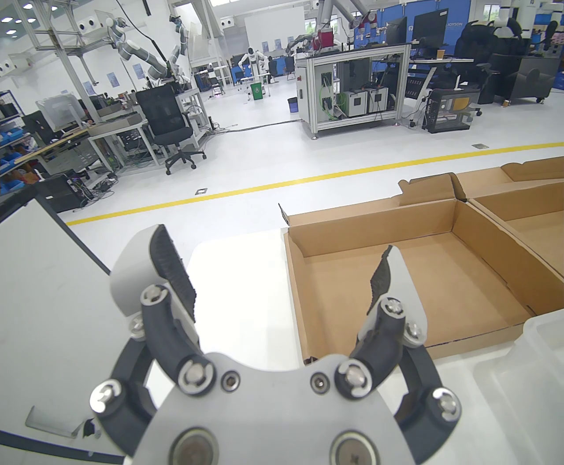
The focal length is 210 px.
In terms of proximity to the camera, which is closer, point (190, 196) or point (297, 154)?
point (190, 196)

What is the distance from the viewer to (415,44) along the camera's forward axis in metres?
2.32

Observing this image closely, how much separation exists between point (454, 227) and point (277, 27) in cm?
678.6

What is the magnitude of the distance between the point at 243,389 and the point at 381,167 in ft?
7.63

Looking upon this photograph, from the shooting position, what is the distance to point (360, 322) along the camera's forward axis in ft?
0.96

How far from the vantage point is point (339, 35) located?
3.19 m

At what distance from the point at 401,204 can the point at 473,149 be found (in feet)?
7.89

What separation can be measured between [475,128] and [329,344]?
3.46 m

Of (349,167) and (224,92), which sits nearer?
(349,167)

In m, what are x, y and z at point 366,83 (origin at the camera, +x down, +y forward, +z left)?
(-2.171, 2.908, -1.311)

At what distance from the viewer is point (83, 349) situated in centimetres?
39.4

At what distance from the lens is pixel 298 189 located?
6.444 ft

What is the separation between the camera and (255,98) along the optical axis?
542.4cm

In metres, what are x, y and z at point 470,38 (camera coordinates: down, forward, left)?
(-2.374, 2.181, -2.361)

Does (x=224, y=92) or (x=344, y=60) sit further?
(x=224, y=92)

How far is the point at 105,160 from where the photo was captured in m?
3.17

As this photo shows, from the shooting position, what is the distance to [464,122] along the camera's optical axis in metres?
2.44

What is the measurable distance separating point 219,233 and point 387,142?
216.8 cm

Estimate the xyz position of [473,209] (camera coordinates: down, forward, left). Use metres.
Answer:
(-0.043, 0.334, -0.331)

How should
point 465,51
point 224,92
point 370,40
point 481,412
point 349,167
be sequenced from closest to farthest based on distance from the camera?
point 481,412 → point 349,167 → point 465,51 → point 370,40 → point 224,92

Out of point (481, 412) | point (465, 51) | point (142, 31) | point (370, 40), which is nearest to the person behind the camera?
point (481, 412)

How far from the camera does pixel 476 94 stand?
228.7 centimetres

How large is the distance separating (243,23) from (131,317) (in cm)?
726.1
